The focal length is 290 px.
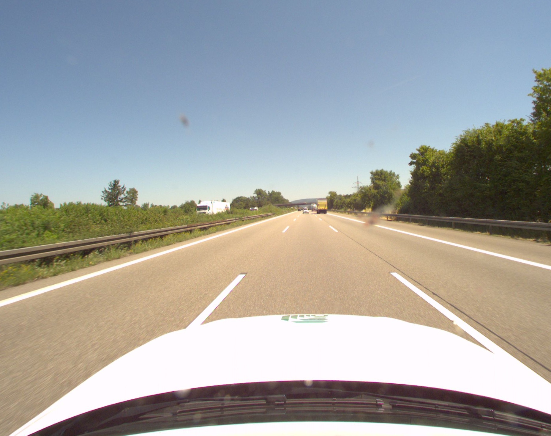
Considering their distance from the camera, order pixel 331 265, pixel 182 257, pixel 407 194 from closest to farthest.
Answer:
pixel 331 265
pixel 182 257
pixel 407 194

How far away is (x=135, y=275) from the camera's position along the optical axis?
23.5ft

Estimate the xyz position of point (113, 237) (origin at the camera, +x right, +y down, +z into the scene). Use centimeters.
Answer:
(-544, 63, 1036)

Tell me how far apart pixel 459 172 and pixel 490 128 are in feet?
13.1

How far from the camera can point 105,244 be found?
9.97 meters

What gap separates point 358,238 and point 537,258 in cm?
713

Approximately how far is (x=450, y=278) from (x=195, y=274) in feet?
18.6

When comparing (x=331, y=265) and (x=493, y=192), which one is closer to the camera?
(x=331, y=265)

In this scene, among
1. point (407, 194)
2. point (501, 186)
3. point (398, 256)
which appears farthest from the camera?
point (407, 194)

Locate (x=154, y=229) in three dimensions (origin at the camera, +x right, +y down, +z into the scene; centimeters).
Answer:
(-524, 48, 1317)

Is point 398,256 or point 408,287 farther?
point 398,256

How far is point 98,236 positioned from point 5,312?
524cm

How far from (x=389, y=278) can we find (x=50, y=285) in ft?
23.4

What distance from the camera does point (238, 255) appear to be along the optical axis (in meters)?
9.64

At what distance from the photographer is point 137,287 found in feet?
20.3

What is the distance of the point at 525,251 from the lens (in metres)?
8.66

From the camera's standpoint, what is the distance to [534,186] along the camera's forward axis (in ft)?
47.3

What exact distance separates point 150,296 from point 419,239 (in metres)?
11.5

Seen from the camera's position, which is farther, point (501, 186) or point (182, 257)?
point (501, 186)

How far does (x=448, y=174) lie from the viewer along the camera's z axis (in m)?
25.2

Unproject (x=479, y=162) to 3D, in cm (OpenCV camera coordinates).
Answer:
(1467, -392, 1928)

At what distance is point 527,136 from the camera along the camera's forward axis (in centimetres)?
1558

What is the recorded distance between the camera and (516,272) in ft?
19.6
